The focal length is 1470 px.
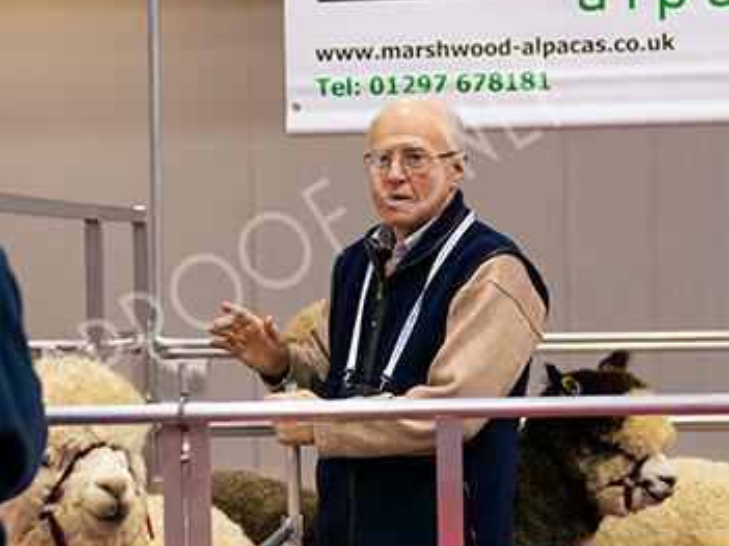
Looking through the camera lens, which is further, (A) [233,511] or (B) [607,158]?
(B) [607,158]

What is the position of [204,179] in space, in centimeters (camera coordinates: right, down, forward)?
(-80, -47, 732)

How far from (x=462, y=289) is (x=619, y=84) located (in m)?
0.95

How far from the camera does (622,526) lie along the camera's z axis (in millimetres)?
3992

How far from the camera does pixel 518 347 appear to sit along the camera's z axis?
8.72ft

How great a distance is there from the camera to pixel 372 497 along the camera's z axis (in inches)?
108

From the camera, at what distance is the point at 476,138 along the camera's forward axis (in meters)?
6.70

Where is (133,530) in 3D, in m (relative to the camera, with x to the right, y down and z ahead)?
(-0.43, 0.48, 2.76)

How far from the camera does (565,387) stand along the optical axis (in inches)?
126

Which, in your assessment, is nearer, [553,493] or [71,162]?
[553,493]

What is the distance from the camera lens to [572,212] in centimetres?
731

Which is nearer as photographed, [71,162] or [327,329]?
[327,329]

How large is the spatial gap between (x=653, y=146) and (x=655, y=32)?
394 centimetres

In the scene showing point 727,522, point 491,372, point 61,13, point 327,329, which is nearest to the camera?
point 491,372

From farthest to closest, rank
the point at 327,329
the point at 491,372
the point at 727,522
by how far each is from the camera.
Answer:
the point at 727,522 > the point at 327,329 > the point at 491,372

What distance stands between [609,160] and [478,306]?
477cm

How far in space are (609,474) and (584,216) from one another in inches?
159

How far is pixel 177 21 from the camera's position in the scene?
727 centimetres

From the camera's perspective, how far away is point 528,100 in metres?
3.39

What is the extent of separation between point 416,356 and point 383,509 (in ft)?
0.95

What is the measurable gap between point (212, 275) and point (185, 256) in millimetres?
164

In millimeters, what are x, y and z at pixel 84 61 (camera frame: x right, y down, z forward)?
(-1396, -1055, 7273)

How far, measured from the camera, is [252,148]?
7.30 m
